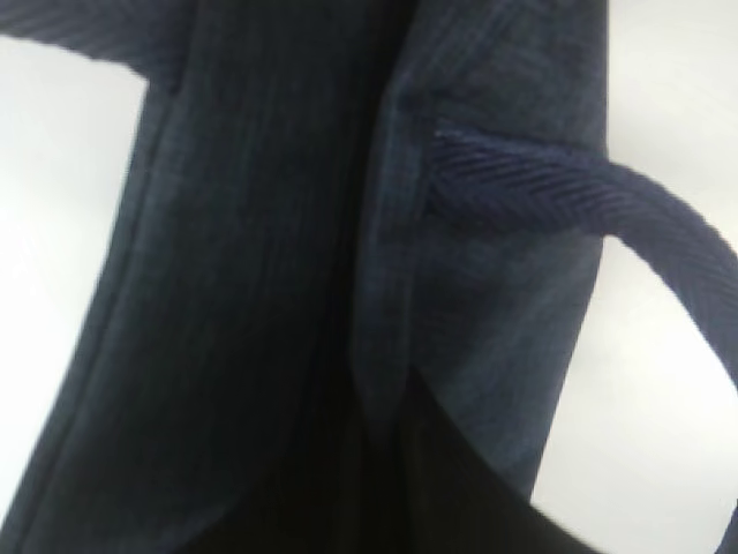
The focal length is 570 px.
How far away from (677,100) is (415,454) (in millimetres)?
213

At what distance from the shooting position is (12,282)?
0.979ft

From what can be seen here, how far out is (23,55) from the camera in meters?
0.275

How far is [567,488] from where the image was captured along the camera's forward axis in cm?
26.5

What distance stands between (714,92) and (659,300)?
0.286 ft

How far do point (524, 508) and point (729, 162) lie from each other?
218 millimetres

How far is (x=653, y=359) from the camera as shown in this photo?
0.250 meters

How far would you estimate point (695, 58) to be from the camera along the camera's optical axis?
0.754ft

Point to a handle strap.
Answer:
[600,208]

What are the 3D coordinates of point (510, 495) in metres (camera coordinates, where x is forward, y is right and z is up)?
(0.074, 0.018, -0.031)

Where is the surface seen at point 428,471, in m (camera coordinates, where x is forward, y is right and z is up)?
(0.079, 0.008, -0.029)

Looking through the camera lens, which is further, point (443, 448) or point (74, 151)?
point (74, 151)

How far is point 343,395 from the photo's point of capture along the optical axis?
0.102m

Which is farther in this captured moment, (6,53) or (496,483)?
(6,53)

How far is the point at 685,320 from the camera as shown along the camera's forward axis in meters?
0.245

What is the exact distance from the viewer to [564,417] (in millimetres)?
259

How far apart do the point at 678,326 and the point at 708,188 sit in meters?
0.059

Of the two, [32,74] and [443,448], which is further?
[32,74]
